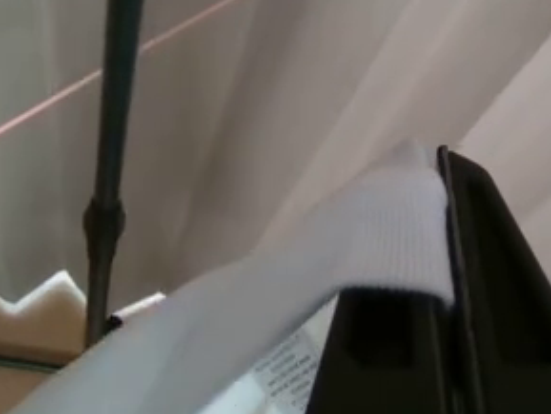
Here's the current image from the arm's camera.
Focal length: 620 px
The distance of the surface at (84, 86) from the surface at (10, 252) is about 48.7 centimetres.
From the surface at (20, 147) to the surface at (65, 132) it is 6.5 centimetres.
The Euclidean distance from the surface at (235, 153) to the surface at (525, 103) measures 41.9 centimetres.
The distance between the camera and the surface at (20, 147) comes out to 94.5 centimetres.
